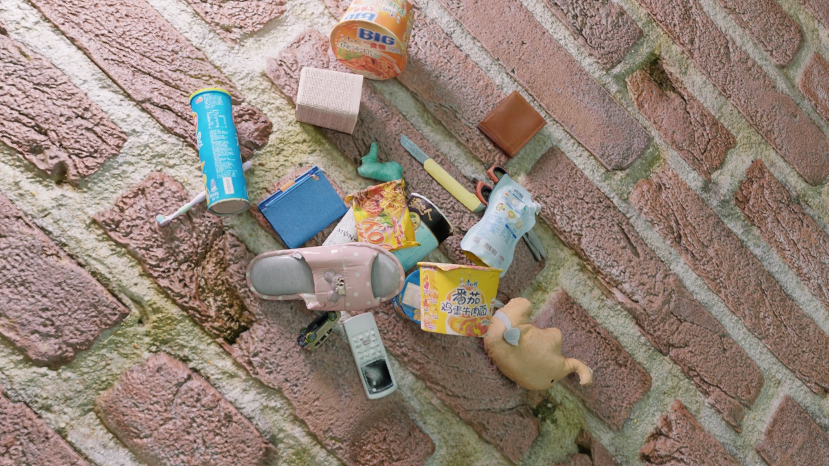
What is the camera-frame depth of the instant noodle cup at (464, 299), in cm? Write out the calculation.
Edge pixels: (420, 295), (496, 295)
True span across the line of sight ≈ 12.3 cm
Span in pixels = 496 − 420 = 76 px
Focal length ≈ 590 px
Distance = focal length × true span ÷ span in pixels = 590 × 12.3 ÷ 76 = 95.5 cm
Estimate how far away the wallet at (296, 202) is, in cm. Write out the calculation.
Edge pixels: (273, 229), (333, 187)
True span across the line of sight ≈ 13.2 cm
Span in pixels = √((333 − 273)² + (229 − 187)²) = 73 px
Distance = focal length × true span ÷ span in pixels = 590 × 13.2 ÷ 73 = 106.7 cm
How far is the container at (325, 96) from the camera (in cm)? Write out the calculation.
Edge pixels: (297, 93), (360, 104)
True span across the line of sight ≈ 11.8 cm
Span in pixels = √((360 − 297)² + (104 − 93)²) = 64 px
Distance = focal length × true span ÷ span in pixels = 590 × 11.8 ÷ 64 = 108.8 cm
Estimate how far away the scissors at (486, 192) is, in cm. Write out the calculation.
Edge pixels: (492, 164), (539, 262)
True span across the line of sight ≈ 21.9 cm
Span in pixels = √((539 − 492)² + (262 − 164)²) = 109 px
Distance = focal length × true span ÷ span in pixels = 590 × 21.9 ÷ 109 = 118.5 cm
